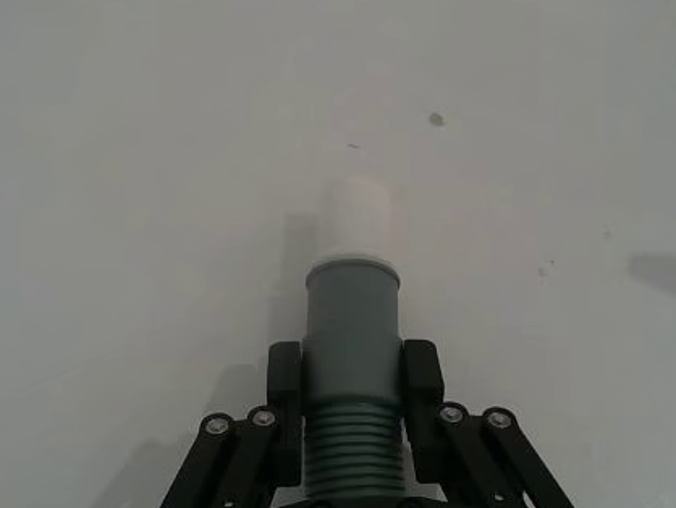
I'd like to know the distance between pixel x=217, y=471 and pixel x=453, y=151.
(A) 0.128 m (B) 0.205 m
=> (A)
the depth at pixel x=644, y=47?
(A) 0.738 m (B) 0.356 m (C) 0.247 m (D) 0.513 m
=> (C)
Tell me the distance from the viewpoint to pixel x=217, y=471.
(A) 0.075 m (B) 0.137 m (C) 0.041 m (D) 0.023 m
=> (B)
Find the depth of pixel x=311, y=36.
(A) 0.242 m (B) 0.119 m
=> (A)
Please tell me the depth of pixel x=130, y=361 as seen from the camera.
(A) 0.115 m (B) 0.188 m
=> (B)
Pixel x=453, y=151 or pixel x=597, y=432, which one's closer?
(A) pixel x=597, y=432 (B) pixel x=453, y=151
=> (A)
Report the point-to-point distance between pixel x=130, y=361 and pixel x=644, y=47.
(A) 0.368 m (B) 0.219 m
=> (B)
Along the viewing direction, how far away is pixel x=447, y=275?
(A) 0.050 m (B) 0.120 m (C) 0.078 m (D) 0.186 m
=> (D)
